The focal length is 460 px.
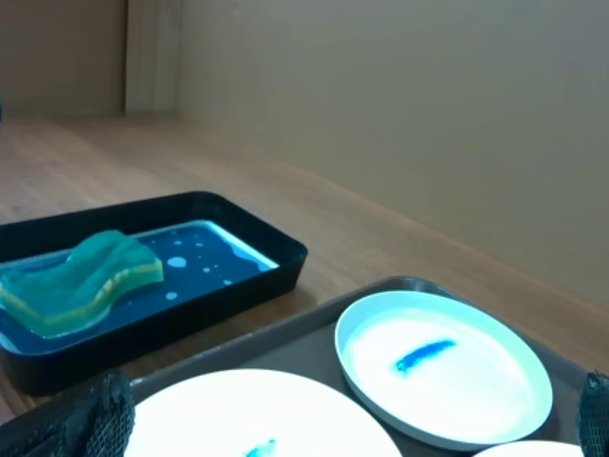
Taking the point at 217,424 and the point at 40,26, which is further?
the point at 40,26

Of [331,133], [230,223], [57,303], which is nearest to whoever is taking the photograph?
[57,303]

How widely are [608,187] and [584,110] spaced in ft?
0.32

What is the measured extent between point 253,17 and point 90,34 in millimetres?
309

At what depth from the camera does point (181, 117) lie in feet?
3.40

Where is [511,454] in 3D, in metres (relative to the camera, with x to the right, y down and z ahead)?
(0.138, 0.151, 0.295)

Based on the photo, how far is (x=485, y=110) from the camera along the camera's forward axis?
59.6 cm

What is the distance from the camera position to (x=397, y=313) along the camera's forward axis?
1.483 ft

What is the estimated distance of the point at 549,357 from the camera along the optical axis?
0.42 metres

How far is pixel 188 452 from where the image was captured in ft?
0.96

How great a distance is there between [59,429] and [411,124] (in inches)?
26.05

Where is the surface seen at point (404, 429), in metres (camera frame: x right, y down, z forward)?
(0.071, 0.142, 0.322)

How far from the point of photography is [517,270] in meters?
0.60

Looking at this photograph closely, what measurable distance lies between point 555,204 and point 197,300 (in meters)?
0.45

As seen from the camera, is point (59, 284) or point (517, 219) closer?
point (59, 284)

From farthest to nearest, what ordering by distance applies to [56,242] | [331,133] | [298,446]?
[331,133]
[56,242]
[298,446]

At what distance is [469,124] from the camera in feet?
2.02

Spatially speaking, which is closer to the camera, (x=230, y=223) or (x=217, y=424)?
(x=217, y=424)

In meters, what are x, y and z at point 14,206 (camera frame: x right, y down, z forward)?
(-0.323, -0.025, 0.555)

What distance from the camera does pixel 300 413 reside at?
318 mm

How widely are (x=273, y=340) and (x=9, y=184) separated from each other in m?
0.42

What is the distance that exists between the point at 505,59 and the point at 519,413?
42.9 cm

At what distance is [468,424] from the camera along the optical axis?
33.8 cm
